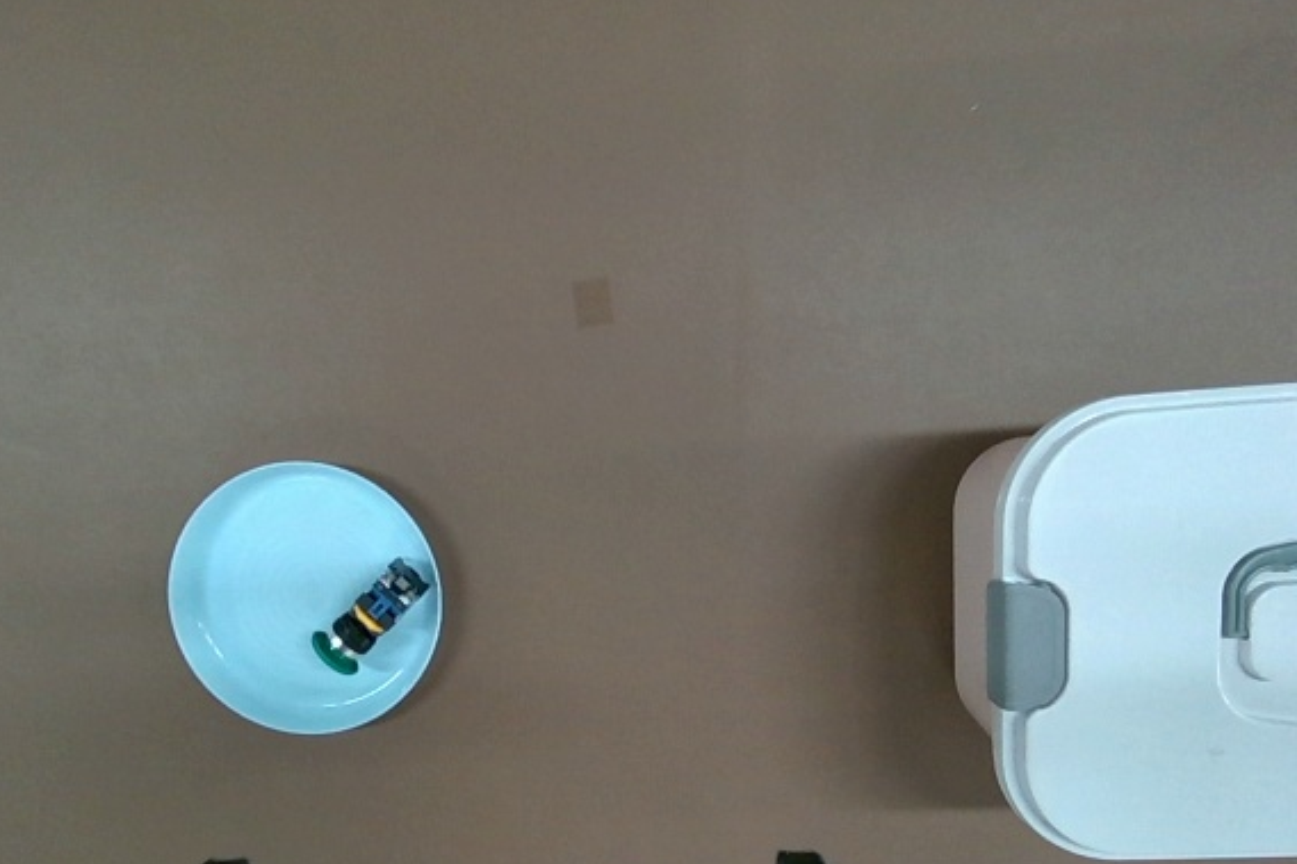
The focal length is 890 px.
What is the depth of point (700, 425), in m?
0.578
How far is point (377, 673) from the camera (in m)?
0.600
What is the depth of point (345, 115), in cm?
56.4
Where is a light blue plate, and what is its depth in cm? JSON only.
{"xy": [276, 555], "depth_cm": 59.9}
